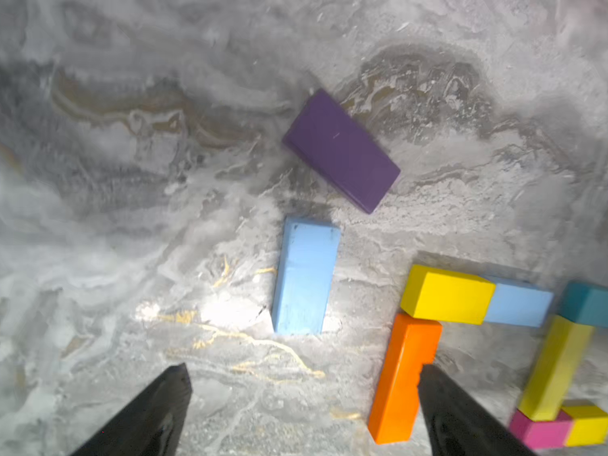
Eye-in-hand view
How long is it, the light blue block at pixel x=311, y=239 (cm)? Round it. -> About 6 cm.
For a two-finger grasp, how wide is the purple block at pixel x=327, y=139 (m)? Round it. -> About 0.03 m.
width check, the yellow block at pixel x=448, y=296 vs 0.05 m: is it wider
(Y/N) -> N.
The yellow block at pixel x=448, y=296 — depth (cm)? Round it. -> About 18 cm.
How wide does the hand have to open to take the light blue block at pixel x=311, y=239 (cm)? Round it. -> About 3 cm.
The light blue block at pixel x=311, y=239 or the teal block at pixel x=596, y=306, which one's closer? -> The light blue block.
